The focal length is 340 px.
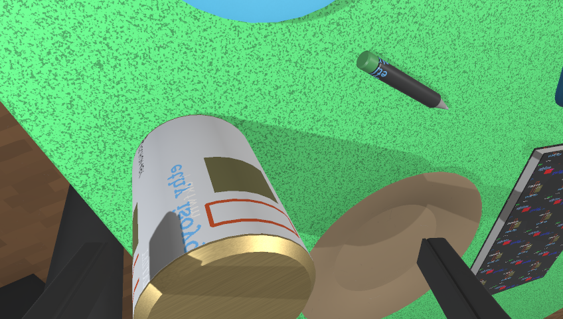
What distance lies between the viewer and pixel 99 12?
16.2cm

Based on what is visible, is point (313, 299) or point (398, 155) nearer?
point (398, 155)

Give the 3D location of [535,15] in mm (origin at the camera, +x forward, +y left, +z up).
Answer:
(256, -189, 107)

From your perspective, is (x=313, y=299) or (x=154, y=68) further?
(x=313, y=299)

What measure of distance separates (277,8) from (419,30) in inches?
4.23

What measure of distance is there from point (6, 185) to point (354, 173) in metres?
1.128

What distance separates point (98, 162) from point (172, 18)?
0.093 m

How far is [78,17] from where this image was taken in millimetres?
160

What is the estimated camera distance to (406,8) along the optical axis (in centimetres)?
21.6

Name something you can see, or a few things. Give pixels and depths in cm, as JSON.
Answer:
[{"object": "plate", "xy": [389, 244], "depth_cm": 34.3}, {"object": "book", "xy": [526, 226], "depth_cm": 41.1}, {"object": "marker", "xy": [399, 80], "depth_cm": 22.9}, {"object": "can", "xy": [212, 229], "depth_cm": 12.3}]

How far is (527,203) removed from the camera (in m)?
0.382

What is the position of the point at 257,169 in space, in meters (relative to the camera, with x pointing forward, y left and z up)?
(0.175, 0.012, -0.005)

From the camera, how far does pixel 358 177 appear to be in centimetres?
28.2

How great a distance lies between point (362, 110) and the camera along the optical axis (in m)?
0.246

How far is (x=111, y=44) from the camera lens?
17.0cm

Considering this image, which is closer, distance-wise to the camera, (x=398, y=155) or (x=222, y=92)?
(x=222, y=92)

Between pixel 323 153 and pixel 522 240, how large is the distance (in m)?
0.337

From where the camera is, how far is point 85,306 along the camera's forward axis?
9.5 centimetres
